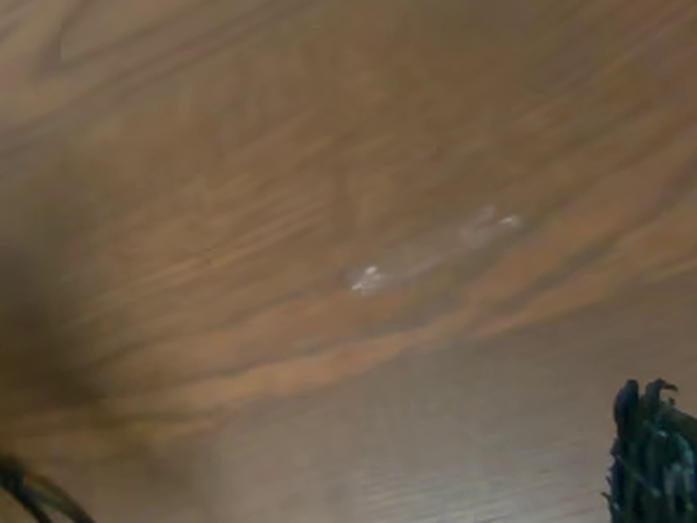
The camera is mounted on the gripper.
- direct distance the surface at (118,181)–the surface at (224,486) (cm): 18
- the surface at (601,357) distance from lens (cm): 35
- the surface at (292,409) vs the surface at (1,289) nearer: surface at (292,409)
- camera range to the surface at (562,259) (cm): 35
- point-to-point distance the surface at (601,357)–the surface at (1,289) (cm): 35
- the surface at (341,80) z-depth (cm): 39
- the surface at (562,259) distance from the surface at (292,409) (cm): 15
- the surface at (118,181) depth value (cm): 43
